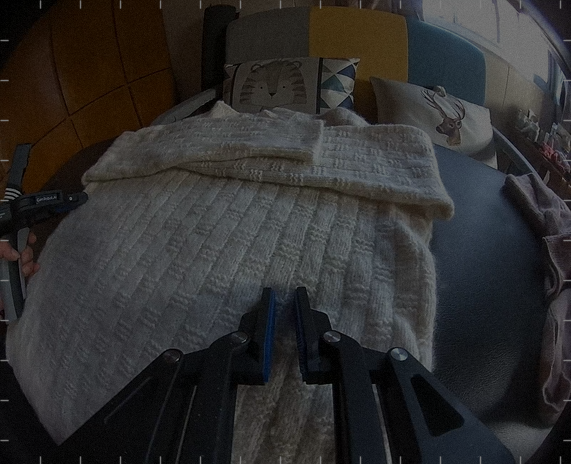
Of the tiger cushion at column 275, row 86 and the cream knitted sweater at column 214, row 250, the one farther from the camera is the tiger cushion.
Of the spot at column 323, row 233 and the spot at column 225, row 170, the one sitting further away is the spot at column 225, row 170.
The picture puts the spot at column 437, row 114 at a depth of 47 centimetres.
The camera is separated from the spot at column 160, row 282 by 13 centimetres.
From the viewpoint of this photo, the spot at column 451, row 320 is 11 centimetres away.
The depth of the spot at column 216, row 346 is 7 centimetres.
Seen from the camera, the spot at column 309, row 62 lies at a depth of 56 centimetres.
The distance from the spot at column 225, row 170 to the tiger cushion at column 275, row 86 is 63 centimetres.
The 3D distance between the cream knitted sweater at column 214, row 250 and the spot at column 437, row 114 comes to 74 centimetres.
